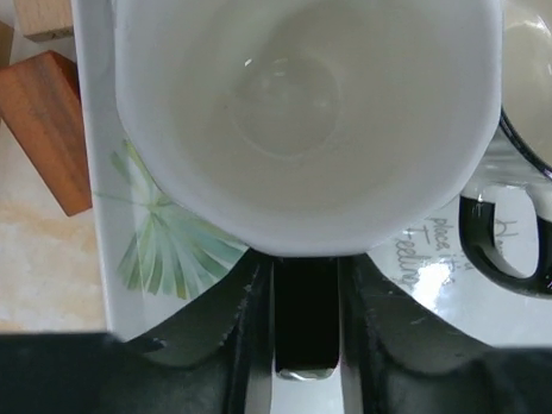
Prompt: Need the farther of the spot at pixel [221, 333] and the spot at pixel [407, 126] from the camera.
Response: The spot at pixel [407, 126]

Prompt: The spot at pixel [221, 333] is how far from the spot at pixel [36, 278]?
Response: About 6.9 inches

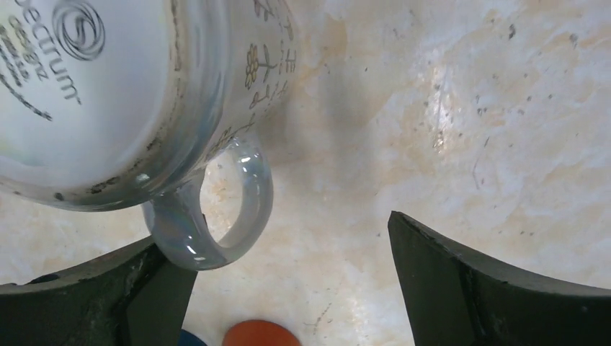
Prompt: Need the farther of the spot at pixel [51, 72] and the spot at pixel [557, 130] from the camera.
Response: The spot at pixel [557, 130]

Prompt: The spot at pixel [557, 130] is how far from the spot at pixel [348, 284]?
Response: About 6.0 inches

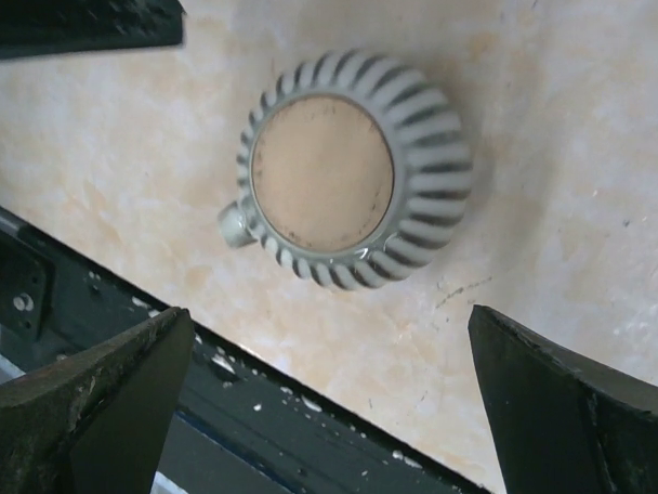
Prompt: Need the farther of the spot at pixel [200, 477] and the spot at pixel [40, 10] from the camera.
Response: The spot at pixel [200, 477]

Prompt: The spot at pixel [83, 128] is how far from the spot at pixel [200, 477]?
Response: About 10.0 inches

